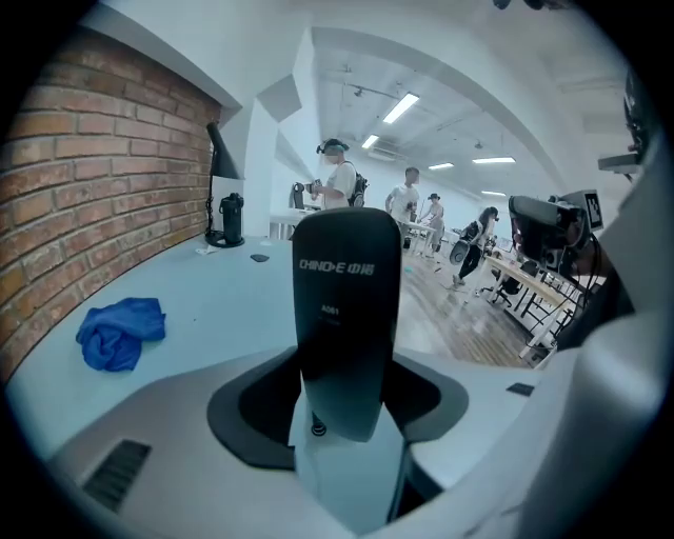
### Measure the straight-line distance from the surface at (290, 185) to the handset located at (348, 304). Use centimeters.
Straight line: 263.7 centimeters.

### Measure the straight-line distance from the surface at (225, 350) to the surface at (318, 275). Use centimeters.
Straight line: 24.9 centimeters.

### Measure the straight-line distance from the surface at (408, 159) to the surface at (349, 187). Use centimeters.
Straight line: 461.7 centimeters.

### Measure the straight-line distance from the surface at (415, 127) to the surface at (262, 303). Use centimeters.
Straight line: 458.3 centimeters.

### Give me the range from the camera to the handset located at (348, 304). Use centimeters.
About 7.0 centimeters.

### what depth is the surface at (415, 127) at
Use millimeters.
About 2743 millimeters from the camera.

